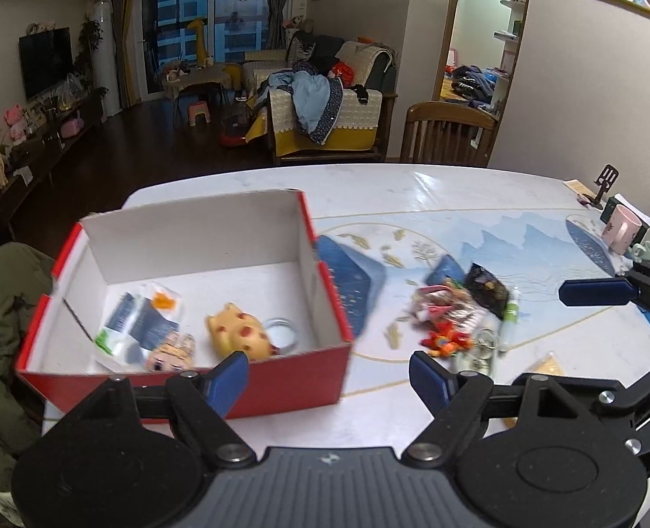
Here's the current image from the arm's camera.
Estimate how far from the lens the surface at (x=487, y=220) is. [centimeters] 55.5
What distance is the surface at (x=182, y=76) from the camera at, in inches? 114.2
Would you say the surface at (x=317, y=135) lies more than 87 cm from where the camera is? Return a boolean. True
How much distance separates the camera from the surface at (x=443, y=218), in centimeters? 54.5
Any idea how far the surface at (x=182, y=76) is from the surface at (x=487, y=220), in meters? 3.595
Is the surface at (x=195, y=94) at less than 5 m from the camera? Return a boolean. True
